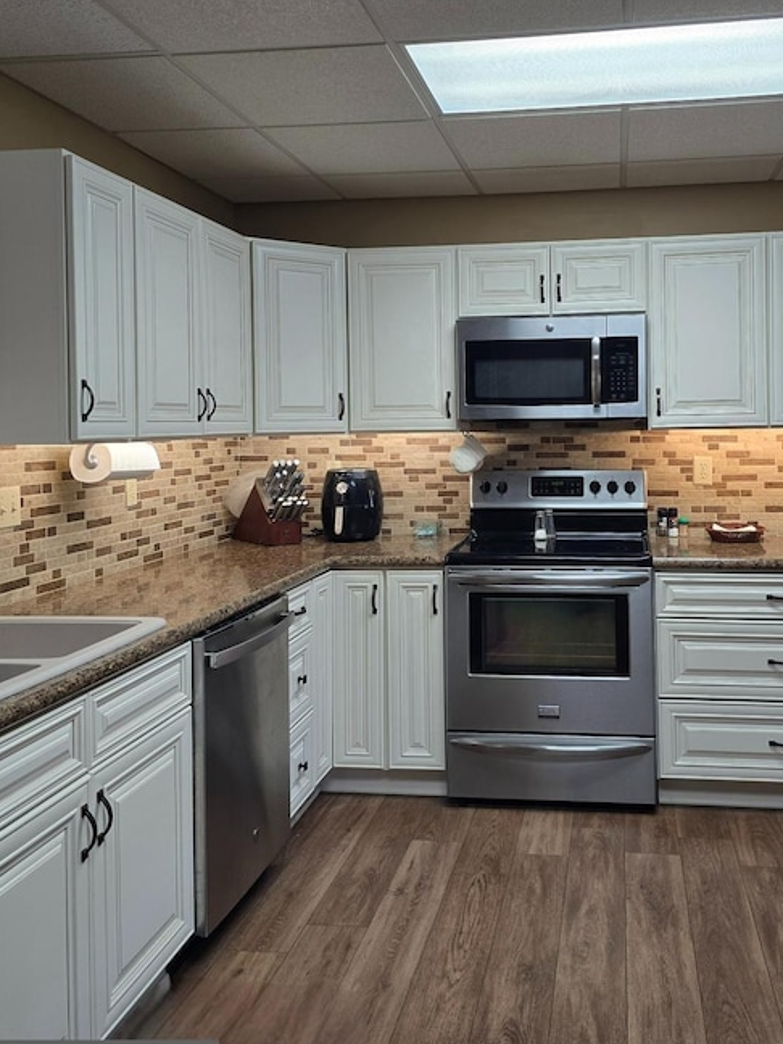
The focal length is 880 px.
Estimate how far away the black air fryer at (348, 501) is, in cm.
371.7
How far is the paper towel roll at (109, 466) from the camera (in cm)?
272.1
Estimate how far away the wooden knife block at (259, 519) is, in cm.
366.8
